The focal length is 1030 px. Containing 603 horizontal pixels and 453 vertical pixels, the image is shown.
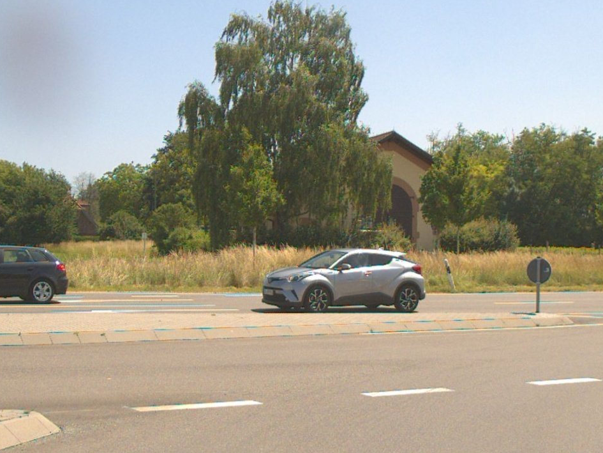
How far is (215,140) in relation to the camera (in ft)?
221

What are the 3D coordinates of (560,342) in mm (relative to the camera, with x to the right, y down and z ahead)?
(5003, 2138, 20427)

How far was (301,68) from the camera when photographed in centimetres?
6110

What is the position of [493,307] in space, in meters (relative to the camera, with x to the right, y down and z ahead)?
(5.21, 2.11, 28.61)

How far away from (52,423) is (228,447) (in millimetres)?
1634

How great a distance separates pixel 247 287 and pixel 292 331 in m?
15.2

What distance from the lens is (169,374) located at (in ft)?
43.4

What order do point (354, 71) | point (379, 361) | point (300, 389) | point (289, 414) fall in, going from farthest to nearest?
point (354, 71), point (379, 361), point (300, 389), point (289, 414)

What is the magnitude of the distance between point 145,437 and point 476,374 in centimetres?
707

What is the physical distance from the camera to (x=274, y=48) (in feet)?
211

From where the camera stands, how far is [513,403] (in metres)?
11.9

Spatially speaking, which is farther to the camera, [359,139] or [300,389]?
[359,139]

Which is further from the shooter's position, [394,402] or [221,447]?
[394,402]

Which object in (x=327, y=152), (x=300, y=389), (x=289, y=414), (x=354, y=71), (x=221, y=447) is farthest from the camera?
(x=354, y=71)

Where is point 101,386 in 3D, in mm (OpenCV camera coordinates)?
(-2338, 1776, 11859)

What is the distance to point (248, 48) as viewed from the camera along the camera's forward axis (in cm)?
6285

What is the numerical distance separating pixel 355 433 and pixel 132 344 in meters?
8.25

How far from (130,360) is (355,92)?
51.9m

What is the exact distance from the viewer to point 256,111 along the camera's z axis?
62.8m

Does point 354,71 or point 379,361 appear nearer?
point 379,361

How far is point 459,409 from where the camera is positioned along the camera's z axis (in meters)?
11.2

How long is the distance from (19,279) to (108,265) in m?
14.4

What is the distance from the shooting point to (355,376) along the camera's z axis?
45.9 ft
